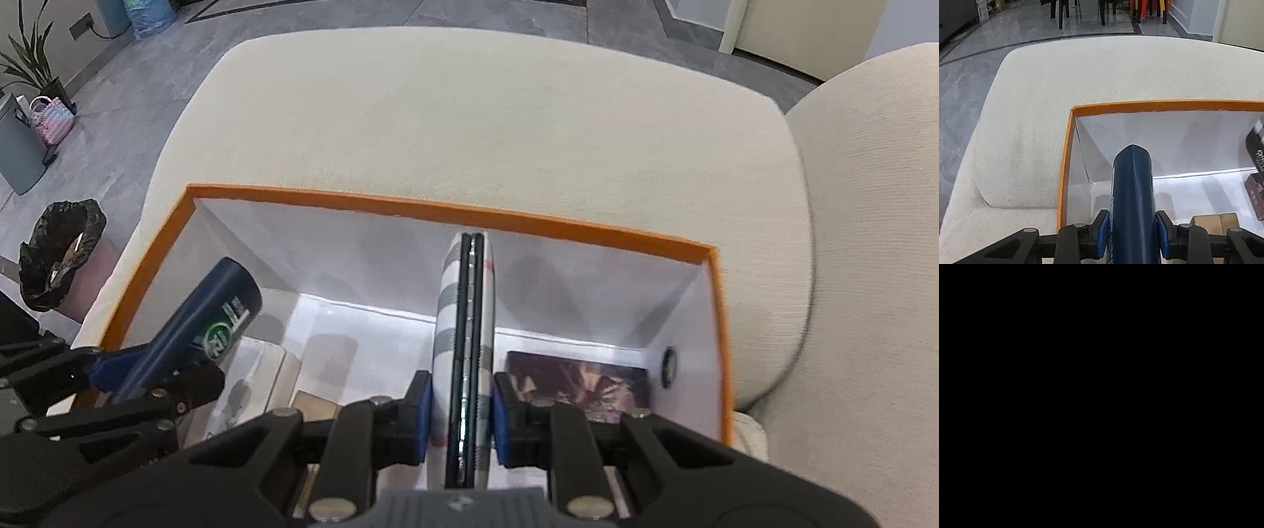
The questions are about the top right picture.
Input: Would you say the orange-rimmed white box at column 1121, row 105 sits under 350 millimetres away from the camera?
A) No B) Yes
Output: B)
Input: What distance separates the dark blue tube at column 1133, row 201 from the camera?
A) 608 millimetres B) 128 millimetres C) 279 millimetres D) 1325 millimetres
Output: B)
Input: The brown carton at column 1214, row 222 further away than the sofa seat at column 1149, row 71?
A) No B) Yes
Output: A)
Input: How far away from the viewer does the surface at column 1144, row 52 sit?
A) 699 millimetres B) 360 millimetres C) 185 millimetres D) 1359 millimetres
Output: B)
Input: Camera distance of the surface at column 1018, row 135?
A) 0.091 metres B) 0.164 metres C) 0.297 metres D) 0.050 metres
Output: C)
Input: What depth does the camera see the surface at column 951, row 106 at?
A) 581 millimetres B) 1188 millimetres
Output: B)
